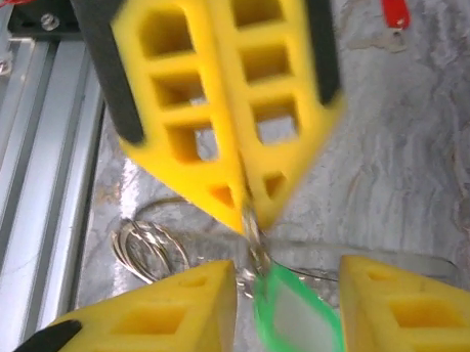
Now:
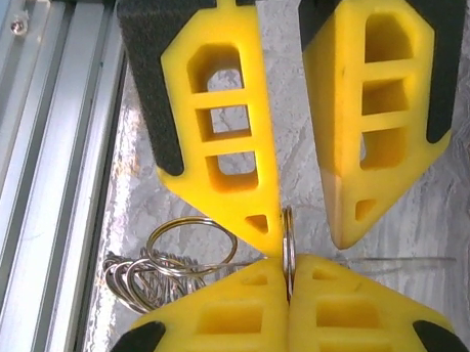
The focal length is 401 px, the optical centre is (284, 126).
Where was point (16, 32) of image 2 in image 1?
[1, 72]
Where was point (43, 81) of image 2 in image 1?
[26, 117]
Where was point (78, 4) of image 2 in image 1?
[61, 43]
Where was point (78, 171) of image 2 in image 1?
[60, 202]
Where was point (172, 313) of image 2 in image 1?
on the gripper
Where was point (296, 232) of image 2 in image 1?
[278, 250]
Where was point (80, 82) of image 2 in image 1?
[62, 115]
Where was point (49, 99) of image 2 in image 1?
[32, 134]
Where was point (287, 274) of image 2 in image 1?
on the gripper
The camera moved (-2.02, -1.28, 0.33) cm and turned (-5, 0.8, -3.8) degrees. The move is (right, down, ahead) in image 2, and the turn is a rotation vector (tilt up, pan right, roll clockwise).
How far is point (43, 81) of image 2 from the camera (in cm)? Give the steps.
In image 1: (26, 117)
Lens distortion: small
Without the rotation = (26, 117) rotated by (5, -0.8, 3.8) degrees = (18, 64)
Shift in x = 18 - 43 = -25 px
Pixels from centre = 18 - 284 = -266 px
Depth = (focal length · move right - pixels from centre · move ahead) / shift = (401 · (-2.02) - (-266) · 0.33) / (-25) = (-810.02 - (-87.78)) / (-25) = -722.24 / (-25) = 28.9 cm
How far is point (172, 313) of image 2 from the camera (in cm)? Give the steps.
In image 1: it moves with the camera, so can't triangulate
Depth by eye ≈ 6.7 cm
